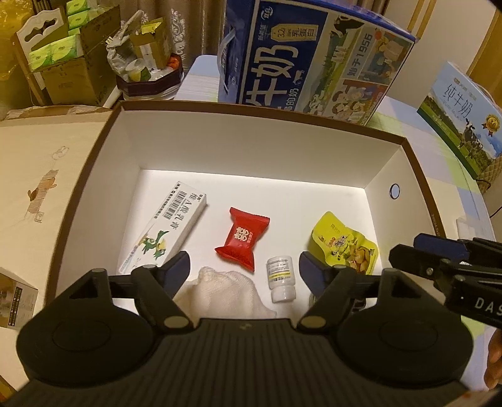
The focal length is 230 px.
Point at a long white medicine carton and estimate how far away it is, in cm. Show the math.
Pixel: (166, 229)
Edges: (147, 224), (181, 245)
Apparent size = sqrt((181 - 147)^2 + (245 - 224)^2) = 40 px
Real size: about 4.3 cm
Depth = focal length * real size / apparent size = 230 * 4.3 / 40 = 24.7 cm
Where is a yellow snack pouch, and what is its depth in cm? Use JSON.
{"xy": [344, 244], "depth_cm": 26.3}
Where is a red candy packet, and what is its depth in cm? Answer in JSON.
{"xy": [242, 238], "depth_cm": 24.3}
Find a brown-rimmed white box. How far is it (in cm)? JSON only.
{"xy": [104, 163], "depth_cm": 18.9}
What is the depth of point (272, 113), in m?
0.223
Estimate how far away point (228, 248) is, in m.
0.239
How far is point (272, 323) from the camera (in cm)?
6.0
